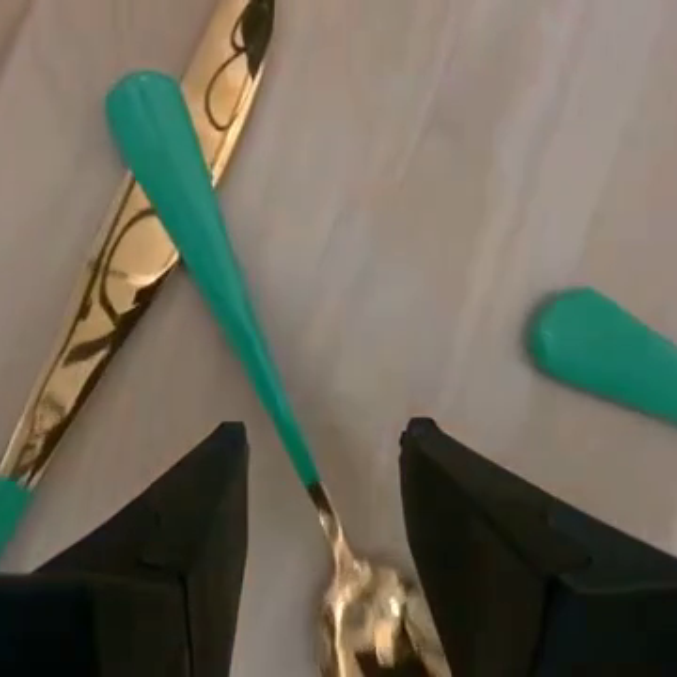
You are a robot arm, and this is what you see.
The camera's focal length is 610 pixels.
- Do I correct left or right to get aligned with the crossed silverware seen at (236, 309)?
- Left.
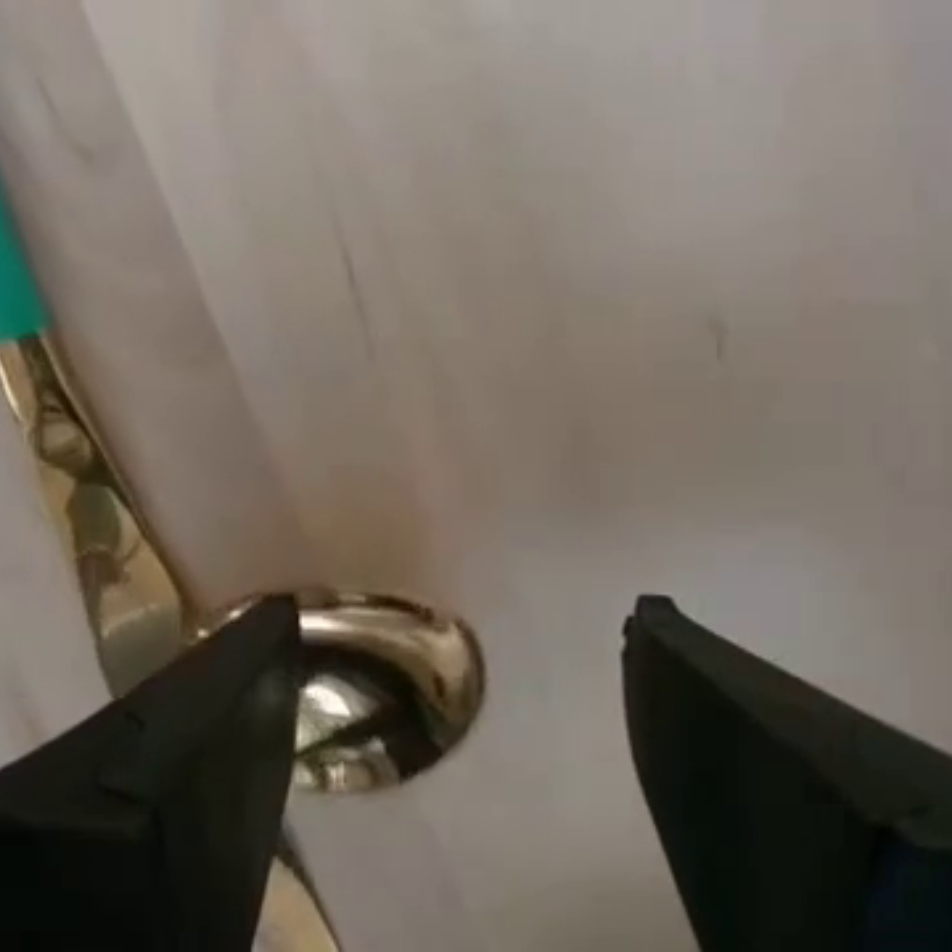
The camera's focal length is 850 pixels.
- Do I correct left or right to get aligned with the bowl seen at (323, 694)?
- Left.
